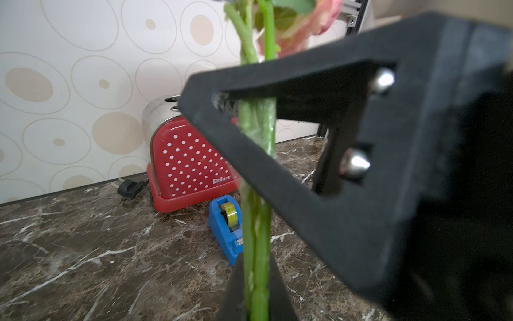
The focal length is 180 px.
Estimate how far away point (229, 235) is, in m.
0.324
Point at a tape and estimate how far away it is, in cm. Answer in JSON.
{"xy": [230, 213], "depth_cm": 33.1}
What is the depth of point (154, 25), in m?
0.391
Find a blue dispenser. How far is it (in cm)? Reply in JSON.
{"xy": [221, 239], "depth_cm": 32.8}
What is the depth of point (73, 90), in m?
0.374
